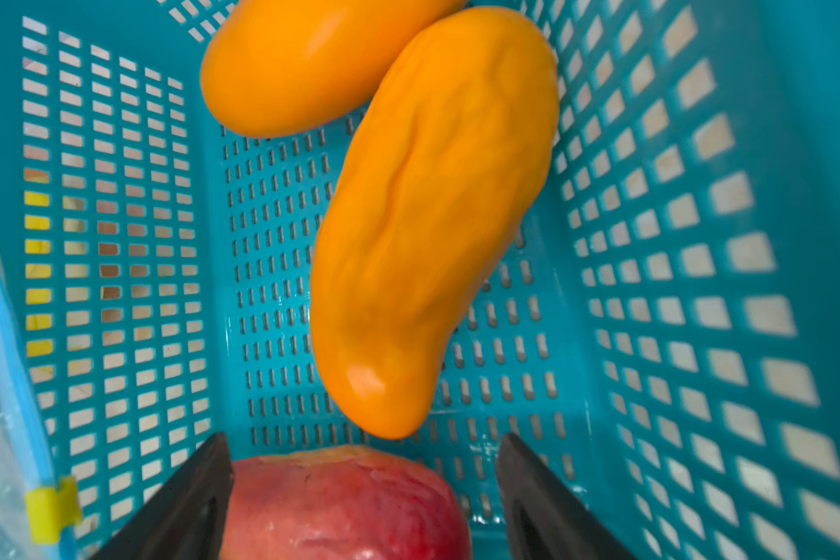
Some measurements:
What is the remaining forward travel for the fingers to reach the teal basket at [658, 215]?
About 0.031 meters along the axis.

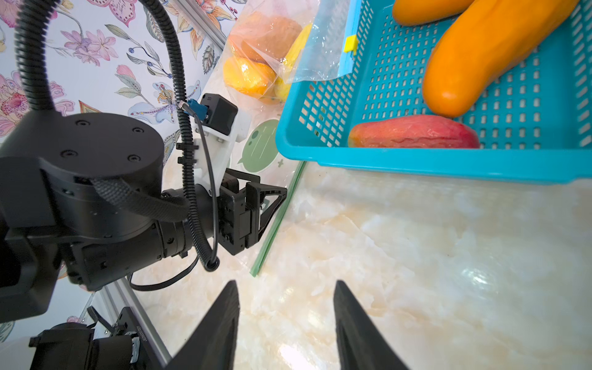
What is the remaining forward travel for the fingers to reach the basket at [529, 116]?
About 0.138 meters along the axis.

